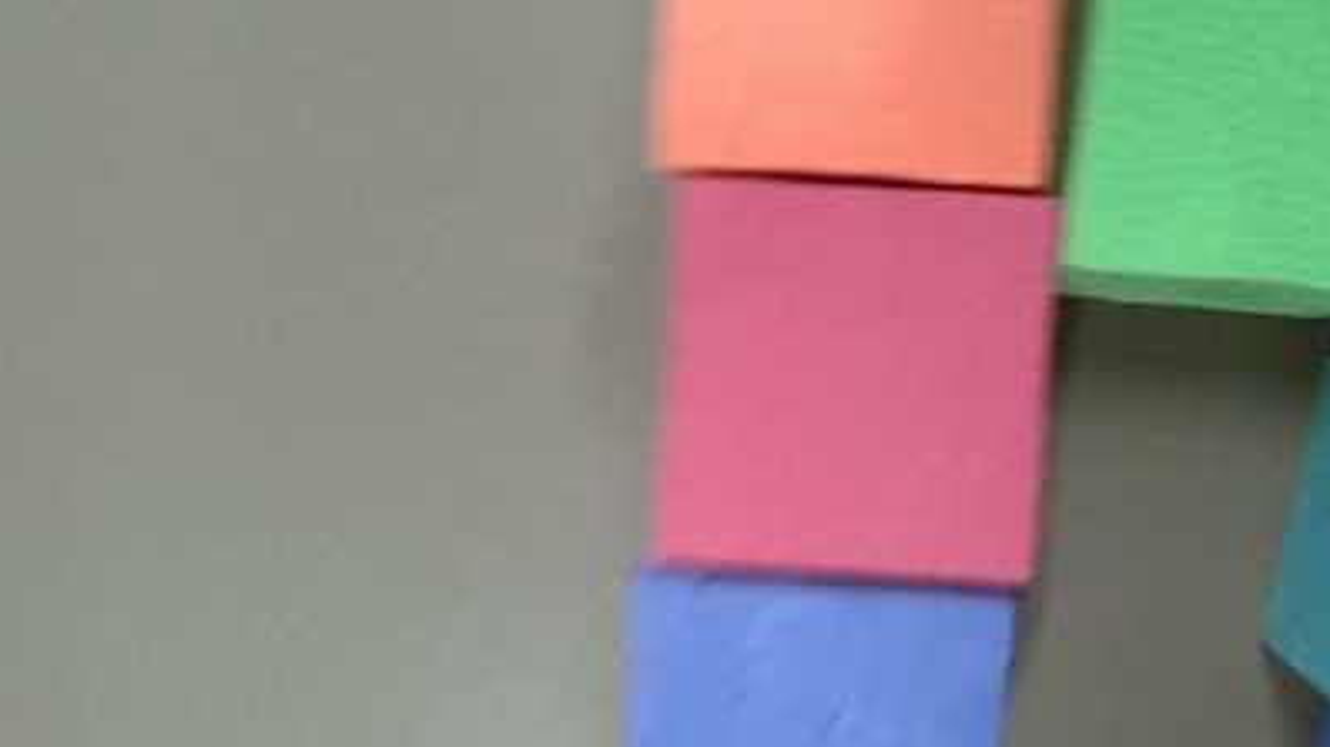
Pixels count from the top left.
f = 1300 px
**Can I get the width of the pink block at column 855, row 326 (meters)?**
0.059 m

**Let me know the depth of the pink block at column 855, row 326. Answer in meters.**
0.200 m

